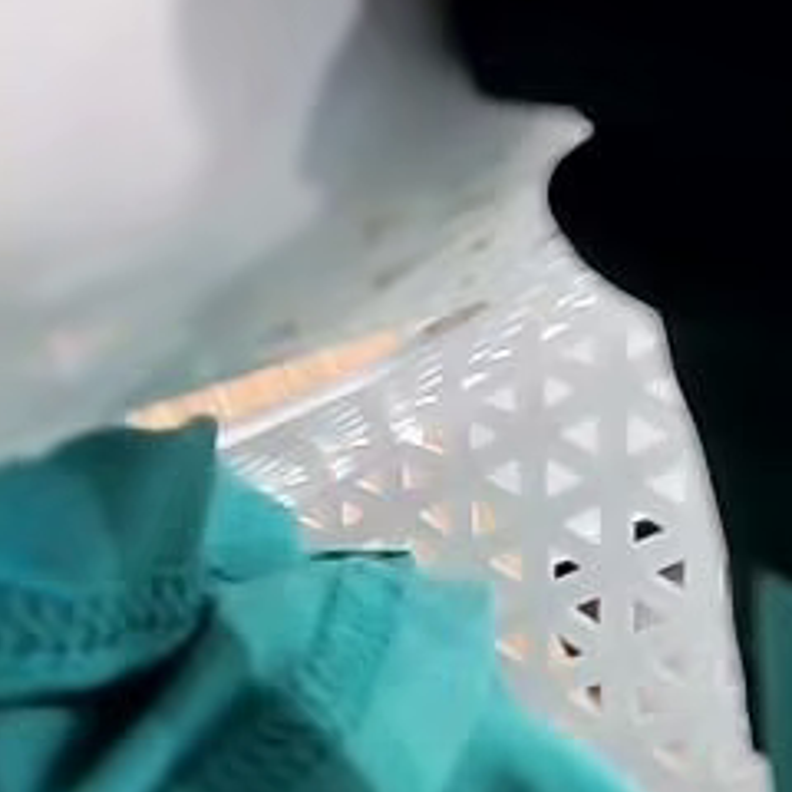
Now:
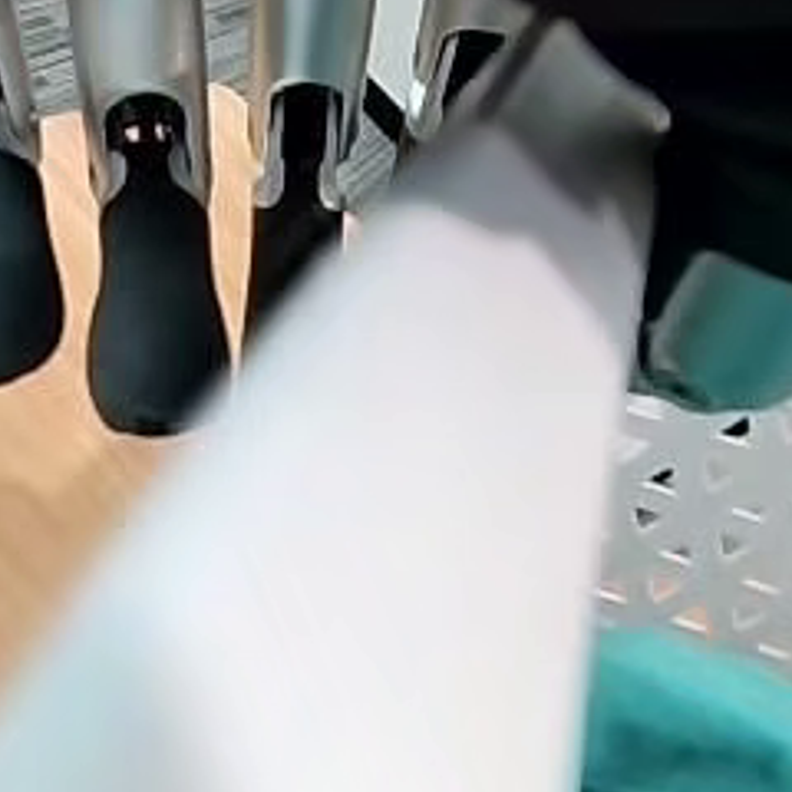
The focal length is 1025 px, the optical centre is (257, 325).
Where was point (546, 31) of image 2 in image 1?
moved
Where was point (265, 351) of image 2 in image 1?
moved
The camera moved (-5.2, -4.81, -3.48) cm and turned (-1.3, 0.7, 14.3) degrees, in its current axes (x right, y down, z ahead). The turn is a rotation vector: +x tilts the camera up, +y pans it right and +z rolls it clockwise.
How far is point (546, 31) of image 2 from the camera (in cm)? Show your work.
In image 1: it moved, so can't triangulate
Depth ≈ 9.0 cm
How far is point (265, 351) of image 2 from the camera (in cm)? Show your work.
In image 1: it moved, so can't triangulate
Depth ≈ 6.9 cm
